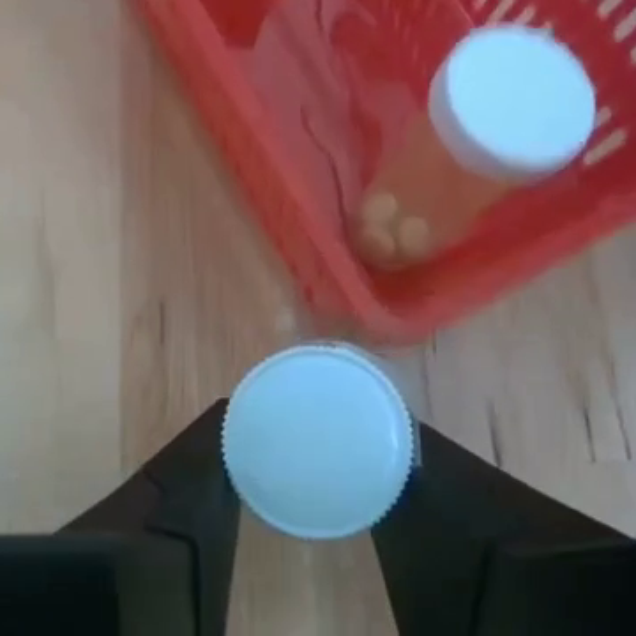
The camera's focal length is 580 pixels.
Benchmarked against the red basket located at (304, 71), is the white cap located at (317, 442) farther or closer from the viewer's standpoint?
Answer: closer
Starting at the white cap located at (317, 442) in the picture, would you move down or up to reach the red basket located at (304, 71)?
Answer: up
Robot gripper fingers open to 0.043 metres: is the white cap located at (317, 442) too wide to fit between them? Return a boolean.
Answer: False
